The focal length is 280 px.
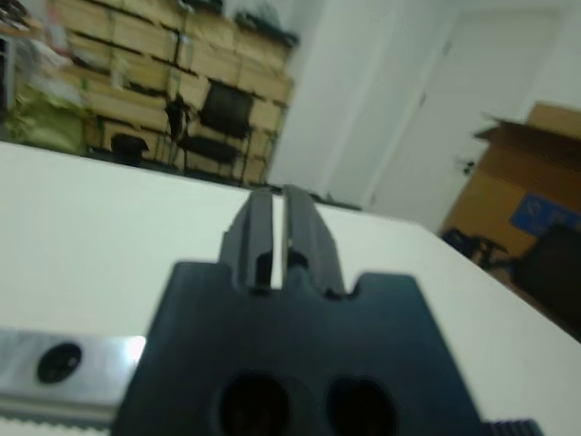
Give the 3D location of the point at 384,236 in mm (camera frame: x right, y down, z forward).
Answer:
(253, 51, 768)

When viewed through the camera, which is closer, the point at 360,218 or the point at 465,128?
the point at 360,218

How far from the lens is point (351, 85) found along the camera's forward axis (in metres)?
2.717

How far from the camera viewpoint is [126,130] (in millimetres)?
2443

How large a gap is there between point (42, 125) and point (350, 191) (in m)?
2.854

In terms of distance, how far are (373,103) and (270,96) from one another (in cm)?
104.5

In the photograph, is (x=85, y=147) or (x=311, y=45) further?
(x=311, y=45)

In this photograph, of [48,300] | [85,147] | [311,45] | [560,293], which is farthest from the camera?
[311,45]

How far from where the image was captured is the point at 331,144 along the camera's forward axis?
2971 mm

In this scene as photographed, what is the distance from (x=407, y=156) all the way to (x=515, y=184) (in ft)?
4.264

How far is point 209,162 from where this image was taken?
2824 mm

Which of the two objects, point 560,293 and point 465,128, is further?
point 465,128

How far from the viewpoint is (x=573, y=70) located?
1.812 metres

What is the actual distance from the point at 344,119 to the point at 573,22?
173.2 centimetres

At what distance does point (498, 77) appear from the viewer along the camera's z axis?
2.266m

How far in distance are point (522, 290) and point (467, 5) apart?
8.608 ft

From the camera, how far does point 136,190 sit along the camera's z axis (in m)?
0.515

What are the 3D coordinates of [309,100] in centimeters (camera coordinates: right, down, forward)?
(18.6, -113.4, 269.8)

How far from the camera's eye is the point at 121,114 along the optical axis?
2.361 meters

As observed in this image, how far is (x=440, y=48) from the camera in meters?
2.780

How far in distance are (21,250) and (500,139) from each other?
2.443 m

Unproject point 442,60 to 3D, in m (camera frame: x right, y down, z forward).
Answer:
(1.475, -1.530, 2.769)

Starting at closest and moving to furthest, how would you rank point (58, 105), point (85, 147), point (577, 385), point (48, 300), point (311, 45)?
1. point (48, 300)
2. point (577, 385)
3. point (58, 105)
4. point (85, 147)
5. point (311, 45)
